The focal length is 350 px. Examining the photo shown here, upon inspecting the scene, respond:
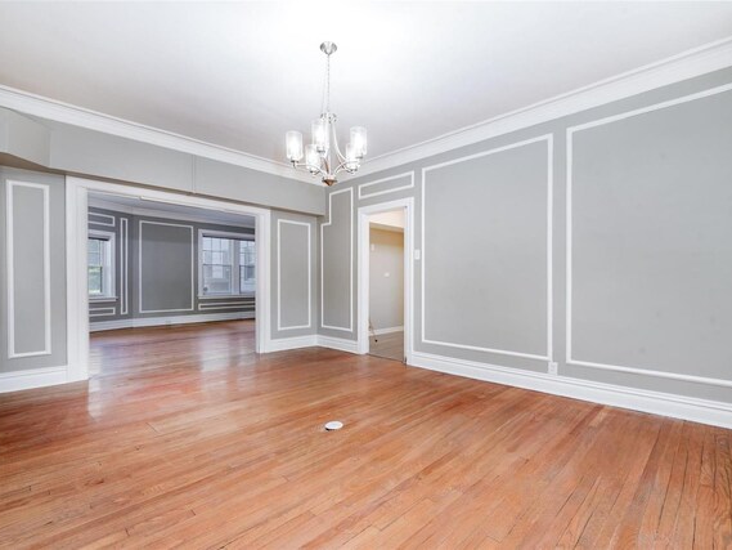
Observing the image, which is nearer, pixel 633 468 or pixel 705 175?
pixel 633 468

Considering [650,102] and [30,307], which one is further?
[30,307]

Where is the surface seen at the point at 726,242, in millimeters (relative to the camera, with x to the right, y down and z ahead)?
(2698, -240, 2596)

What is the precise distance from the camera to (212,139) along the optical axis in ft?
14.3

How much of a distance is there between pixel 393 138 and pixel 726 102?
2939 millimetres

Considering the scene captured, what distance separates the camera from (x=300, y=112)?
3.63 metres

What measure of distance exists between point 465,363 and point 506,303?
34.1 inches

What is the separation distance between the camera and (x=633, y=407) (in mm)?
2953

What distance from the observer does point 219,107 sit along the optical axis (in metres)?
3.54

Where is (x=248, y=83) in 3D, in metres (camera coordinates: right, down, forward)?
(-1.03, -1.68, 3.11)

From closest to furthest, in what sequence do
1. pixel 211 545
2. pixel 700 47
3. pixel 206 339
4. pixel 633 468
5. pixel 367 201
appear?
pixel 211 545 < pixel 633 468 < pixel 700 47 < pixel 367 201 < pixel 206 339

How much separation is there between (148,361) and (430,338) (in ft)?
12.3

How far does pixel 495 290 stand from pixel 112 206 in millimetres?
7958

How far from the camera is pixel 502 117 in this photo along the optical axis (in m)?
3.72

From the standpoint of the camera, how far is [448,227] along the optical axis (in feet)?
14.0

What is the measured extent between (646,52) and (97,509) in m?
4.58

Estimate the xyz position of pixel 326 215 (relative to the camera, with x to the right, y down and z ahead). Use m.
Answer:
(-0.65, -0.97, 5.79)

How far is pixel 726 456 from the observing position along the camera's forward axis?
85.7 inches

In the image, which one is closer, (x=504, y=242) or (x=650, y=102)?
(x=650, y=102)

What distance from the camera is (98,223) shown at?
7.43 meters

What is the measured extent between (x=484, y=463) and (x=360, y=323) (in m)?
3.22

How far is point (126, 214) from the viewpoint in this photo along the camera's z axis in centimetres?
789

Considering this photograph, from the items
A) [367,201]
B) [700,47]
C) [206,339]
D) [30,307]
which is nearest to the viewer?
[700,47]
